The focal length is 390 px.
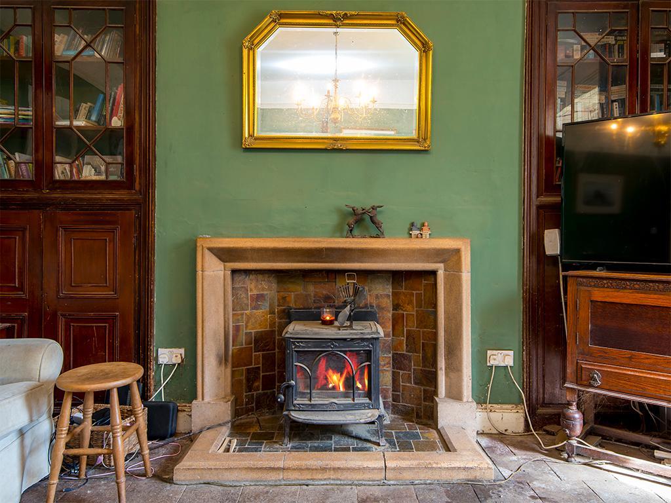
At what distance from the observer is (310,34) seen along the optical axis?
2369 millimetres

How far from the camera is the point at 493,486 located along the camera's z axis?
1872mm

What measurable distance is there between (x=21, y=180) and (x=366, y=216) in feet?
7.07

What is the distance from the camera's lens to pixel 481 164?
240 centimetres

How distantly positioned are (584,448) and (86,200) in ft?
10.4

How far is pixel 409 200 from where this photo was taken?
7.89 feet

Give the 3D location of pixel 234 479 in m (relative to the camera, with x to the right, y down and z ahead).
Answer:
(-0.49, 1.11, 1.89)

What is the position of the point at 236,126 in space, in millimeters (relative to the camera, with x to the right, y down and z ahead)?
(-609, -770, 2398)

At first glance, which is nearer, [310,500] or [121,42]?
[310,500]

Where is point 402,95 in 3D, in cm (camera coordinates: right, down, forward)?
(41, -95, 238)

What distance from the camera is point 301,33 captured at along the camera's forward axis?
7.77 ft

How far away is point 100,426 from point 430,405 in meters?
1.80

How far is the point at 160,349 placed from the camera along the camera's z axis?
2.41 m

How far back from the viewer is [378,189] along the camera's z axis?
2406mm

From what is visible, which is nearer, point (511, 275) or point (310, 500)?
point (310, 500)

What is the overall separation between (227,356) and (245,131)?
54.3 inches

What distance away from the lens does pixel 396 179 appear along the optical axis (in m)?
2.41

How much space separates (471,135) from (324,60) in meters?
1.01

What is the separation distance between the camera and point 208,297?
234 centimetres

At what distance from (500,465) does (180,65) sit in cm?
292
